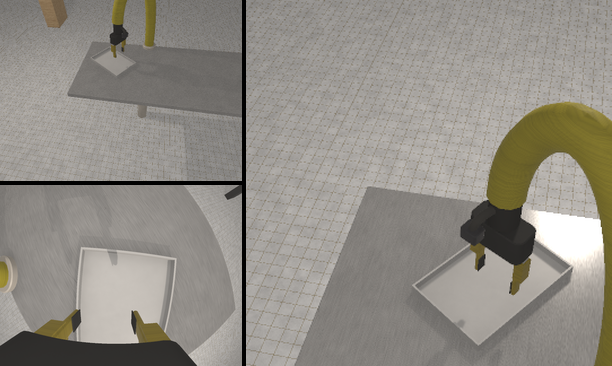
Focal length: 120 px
> What's the distance to the tray located at (121, 293) from the camera position?
20.9 centimetres.
> Which one's nearer, the spot at pixel (85, 204) or the spot at pixel (228, 218)?
The spot at pixel (85, 204).
> Give me the depth of the spot at pixel (164, 297).
21.3 centimetres.
> I wonder if the spot at pixel (231, 226) is further away from the camera than the spot at pixel (77, 233). Yes or no?
Yes.
